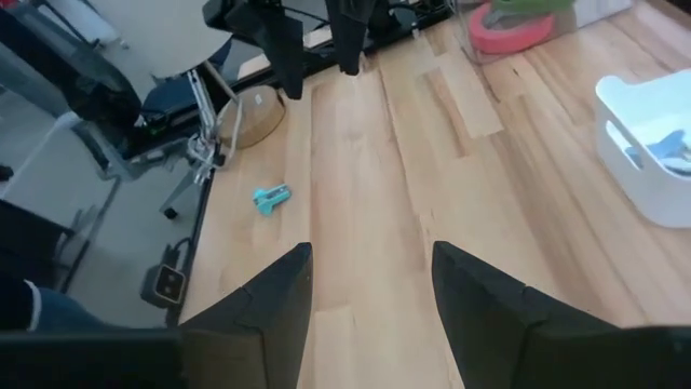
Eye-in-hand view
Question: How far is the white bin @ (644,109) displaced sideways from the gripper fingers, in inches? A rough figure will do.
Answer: 12 in to the right

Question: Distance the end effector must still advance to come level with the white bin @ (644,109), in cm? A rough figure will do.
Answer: approximately 27 cm

